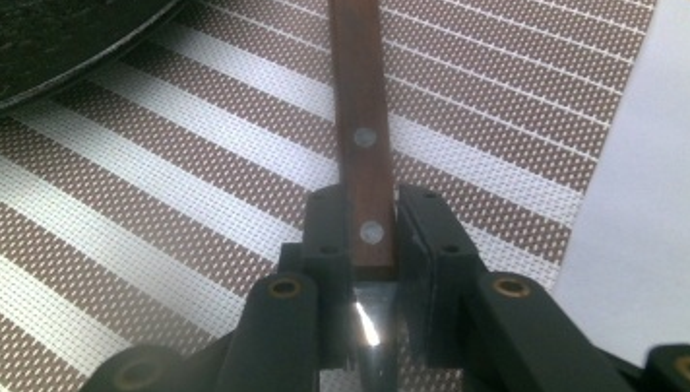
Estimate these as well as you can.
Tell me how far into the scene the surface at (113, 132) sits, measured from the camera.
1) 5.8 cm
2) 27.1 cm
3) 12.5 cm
3
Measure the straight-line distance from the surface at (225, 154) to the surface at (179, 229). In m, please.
0.025 m
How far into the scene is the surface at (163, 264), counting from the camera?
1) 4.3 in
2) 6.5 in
1
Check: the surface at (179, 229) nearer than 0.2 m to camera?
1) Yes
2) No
1
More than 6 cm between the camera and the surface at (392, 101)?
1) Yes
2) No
1
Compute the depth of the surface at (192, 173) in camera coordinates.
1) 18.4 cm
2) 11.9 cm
2
